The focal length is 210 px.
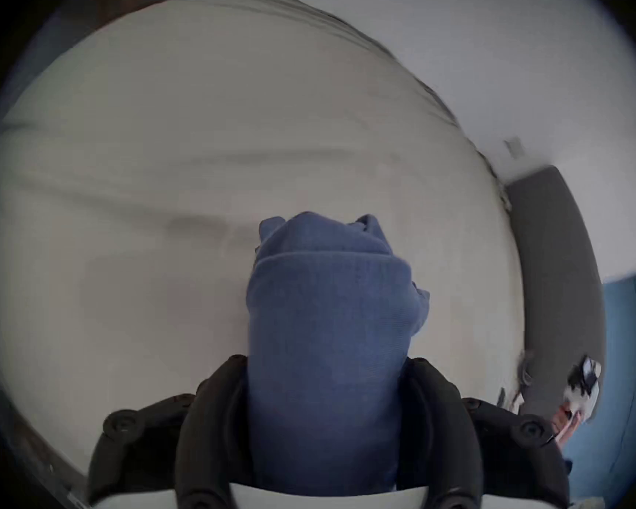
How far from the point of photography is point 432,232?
0.33 m

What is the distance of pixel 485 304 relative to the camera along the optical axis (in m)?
0.39

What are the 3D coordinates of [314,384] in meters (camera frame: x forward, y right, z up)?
(0.064, -0.002, -0.045)

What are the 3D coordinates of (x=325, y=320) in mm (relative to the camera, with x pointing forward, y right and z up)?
(71, 2, -23)

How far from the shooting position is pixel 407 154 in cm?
36.1

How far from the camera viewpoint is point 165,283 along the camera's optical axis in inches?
5.42

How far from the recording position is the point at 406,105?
0.47 meters

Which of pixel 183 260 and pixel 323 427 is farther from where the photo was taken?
pixel 183 260

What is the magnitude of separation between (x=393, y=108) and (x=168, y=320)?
0.58 meters

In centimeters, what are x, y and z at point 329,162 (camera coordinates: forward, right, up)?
(24.9, 1.4, 11.6)

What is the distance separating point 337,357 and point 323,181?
0.21 metres

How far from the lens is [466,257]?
0.38 metres

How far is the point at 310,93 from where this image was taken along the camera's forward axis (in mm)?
275

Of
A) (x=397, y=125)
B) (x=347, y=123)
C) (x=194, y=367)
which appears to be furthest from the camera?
(x=397, y=125)

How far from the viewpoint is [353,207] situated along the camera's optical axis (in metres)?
0.25

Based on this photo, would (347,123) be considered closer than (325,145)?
No

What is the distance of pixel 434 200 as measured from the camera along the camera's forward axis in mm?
363

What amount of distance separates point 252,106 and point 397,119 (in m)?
0.34

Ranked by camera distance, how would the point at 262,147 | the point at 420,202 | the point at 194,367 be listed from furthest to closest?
the point at 420,202 → the point at 262,147 → the point at 194,367

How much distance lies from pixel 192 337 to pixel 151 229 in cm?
9.5

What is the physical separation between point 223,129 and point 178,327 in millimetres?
201

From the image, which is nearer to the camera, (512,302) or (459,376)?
(459,376)

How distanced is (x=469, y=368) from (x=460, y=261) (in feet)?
0.74
